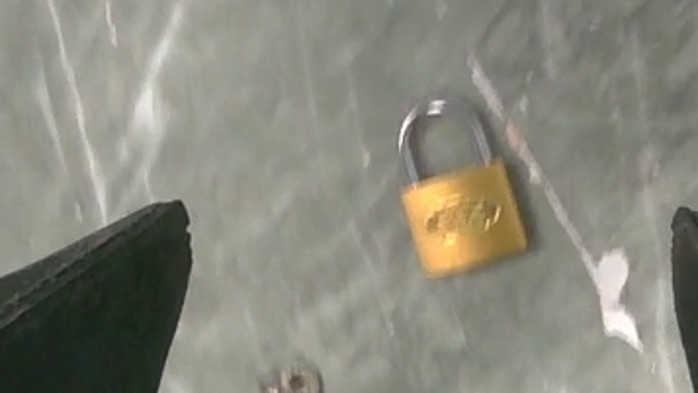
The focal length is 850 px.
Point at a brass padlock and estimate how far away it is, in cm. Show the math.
Location: (460, 204)
Edges: (429, 101), (478, 266)
Size in the image = √((478 - 429)² + (266 - 101)²) = 172 px
Physical size ≈ 6.0 cm
Depth = focal length · physical size / size in the image = 850 · 6.0 / 172 = 29.7 cm
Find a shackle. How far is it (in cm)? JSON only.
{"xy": [442, 106], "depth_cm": 29.6}
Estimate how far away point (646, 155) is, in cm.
28.7
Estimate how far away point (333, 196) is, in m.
0.302
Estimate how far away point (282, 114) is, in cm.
30.5
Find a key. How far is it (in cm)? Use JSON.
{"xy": [294, 390], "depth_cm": 30.2}
